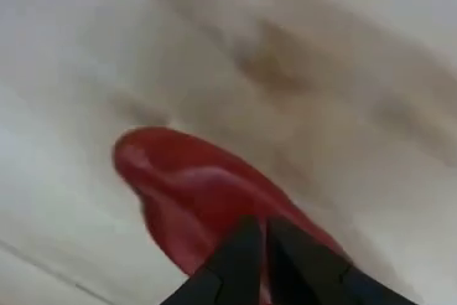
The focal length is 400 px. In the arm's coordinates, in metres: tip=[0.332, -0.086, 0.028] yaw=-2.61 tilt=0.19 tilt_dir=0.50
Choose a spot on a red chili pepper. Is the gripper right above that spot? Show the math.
Red chili pepper: at (197, 186)
Going straight down, the gripper lands at: (278, 193)
Error right in the picture ≈ -0.026 m
Error up in the picture ≈ 0.004 m
Picture right, in the arm's axes = (cos(yaw), sin(yaw)) = (cos(-2.61), sin(-2.61)) = (-0.862, -0.507)
Picture up, in the arm's axes = (-sin(yaw), cos(yaw)) = (0.507, -0.862)
Move = error right * picture right + error up * picture up = -0.026 * (-0.862, -0.507) + 0.004 * (0.507, -0.862) = (0.024, 0.010) m
Goal = tip + move = (0.332, -0.086) + (0.024, 0.010) = (0.356, -0.076) m
Length of the move = sqrt(0.024^2 + 0.010^2) = 0.026 m
Lined up (within 0.02 m)? 0.026 >= 0.02, so no
